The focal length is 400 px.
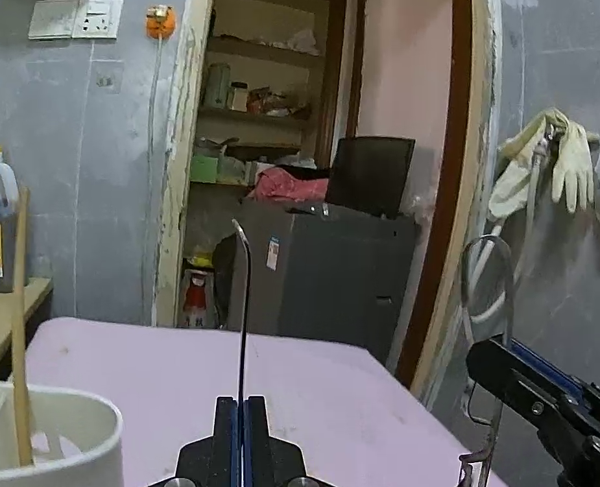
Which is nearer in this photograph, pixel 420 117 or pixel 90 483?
pixel 90 483

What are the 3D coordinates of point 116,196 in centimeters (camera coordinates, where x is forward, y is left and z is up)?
(66.5, 32.7, 9.4)

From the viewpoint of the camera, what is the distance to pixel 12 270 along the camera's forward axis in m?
0.534

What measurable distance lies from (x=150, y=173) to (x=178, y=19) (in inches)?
12.08

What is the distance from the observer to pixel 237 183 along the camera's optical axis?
1.947 m

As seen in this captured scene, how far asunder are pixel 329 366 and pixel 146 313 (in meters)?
0.409

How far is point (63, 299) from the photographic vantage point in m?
0.658

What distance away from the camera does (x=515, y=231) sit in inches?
35.30

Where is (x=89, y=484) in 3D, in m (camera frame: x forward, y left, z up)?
(0.119, 0.081, -0.094)

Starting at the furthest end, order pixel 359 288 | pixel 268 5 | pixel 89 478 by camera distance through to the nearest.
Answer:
pixel 268 5, pixel 359 288, pixel 89 478

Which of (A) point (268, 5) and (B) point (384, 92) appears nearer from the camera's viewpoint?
(B) point (384, 92)

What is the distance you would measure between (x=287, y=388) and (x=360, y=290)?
91.4 cm

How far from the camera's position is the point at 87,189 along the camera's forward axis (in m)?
0.642

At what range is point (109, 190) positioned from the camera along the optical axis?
2.161 feet

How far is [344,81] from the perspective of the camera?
6.433 feet

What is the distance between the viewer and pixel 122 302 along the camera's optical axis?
706mm

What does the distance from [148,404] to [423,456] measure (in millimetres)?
279

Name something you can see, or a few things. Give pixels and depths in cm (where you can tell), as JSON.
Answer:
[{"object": "metal spoon", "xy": [246, 325]}, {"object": "pink floral tablecloth", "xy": [328, 388], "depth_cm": 44.7}, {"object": "looped metal peeler", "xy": [486, 297], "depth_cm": 97.1}]
